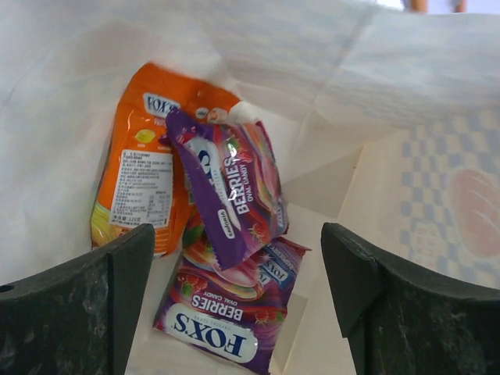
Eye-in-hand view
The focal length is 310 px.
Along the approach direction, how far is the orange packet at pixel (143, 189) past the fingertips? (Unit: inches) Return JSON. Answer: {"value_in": 3}
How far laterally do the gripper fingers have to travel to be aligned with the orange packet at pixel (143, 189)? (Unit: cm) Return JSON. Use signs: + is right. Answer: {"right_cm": -7}
